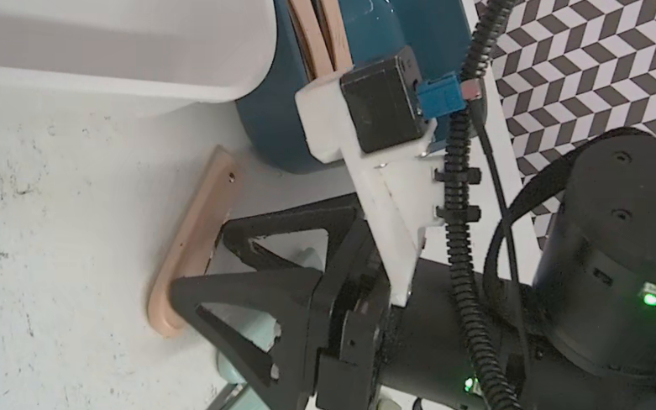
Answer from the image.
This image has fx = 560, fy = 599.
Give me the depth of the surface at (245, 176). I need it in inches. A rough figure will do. 14 inches
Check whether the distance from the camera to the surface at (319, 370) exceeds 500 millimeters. no
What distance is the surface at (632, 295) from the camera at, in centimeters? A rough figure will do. 18 centimeters
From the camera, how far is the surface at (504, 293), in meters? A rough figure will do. 0.23 meters
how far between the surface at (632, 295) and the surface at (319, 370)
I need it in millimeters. 114 millimeters
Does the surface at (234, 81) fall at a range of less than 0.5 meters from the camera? yes
